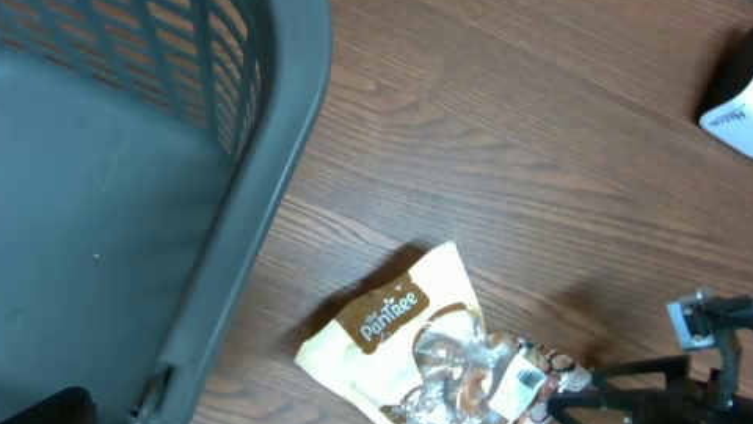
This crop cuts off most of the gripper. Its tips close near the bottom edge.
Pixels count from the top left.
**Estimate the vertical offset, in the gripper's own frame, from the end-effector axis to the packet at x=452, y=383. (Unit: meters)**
down 0.219

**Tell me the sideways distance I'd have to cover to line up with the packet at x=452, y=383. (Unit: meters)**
right 0.077

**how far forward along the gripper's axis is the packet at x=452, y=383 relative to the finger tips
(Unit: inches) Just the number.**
9.9

